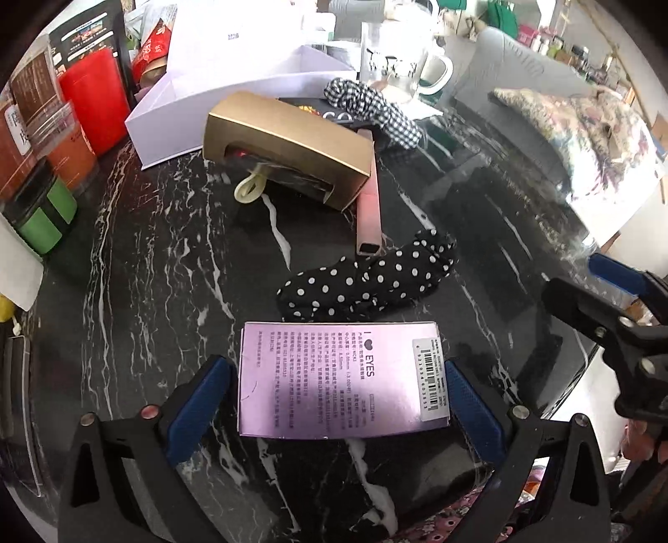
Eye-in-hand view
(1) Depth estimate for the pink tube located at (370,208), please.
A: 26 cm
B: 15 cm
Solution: B: 15 cm
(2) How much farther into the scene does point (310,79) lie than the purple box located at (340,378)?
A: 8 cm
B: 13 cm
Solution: A: 8 cm
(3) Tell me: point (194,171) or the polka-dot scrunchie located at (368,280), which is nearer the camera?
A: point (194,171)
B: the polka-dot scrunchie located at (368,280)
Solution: B: the polka-dot scrunchie located at (368,280)
